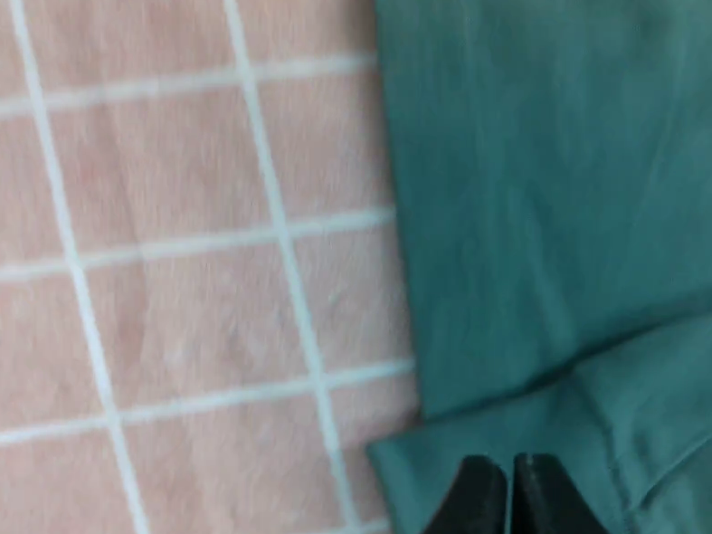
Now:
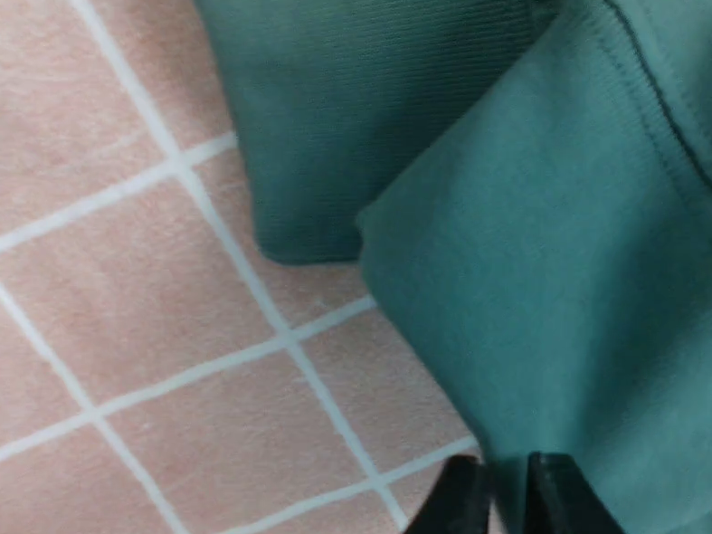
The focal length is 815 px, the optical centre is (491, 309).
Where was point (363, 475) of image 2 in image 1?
[266, 221]
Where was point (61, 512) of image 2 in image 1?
out of view
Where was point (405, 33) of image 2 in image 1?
out of view
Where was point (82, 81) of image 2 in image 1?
out of view
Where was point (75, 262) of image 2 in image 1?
out of view
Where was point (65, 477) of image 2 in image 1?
out of view
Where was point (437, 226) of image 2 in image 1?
out of view
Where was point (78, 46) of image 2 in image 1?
out of view
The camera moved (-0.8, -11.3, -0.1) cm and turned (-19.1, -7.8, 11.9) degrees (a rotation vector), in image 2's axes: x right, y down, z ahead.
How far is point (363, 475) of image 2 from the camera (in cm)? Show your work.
Match in image 1: (266, 221)
Lens distortion: small
Without the rotation = (266, 221) rotated by (19.1, 7.8, -11.9) degrees = (325, -24)
Disparity in y = -24 − 475 = -499 px
Pixels from centre = -24 − 309 = -333 px
Depth = (focal length × move down − pixels from centre × move ahead) ÷ disparity = (815 × (-11.3) − (-333) × (-0.1)) ÷ (-499) = (-9209.5 − 33.3) ÷ (-499) = -9242.8 ÷ (-499) = 18.5 cm
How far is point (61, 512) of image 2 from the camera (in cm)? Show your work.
Match in image 1: out of view, so can't triangulate
Depth by eye ≈ 18.7 cm
